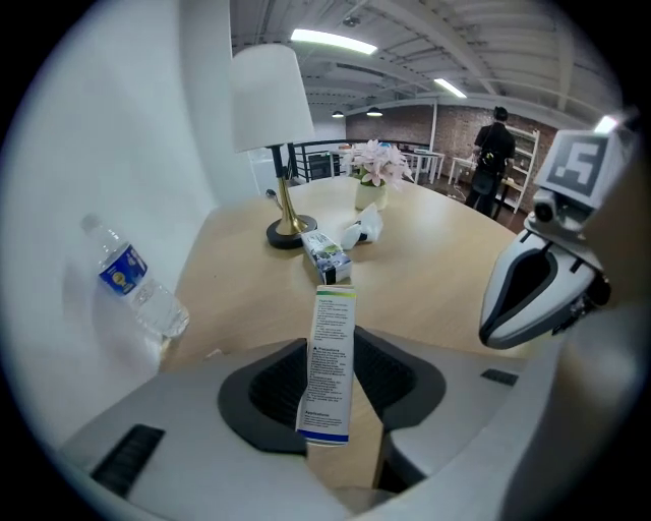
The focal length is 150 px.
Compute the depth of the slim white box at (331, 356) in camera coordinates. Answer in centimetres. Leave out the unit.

9.4

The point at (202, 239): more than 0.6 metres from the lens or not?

no

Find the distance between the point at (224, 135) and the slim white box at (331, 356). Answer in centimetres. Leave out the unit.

113.9

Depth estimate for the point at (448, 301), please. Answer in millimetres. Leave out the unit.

211

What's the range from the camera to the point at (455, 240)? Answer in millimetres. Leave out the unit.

330

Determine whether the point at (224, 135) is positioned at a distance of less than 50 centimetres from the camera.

no

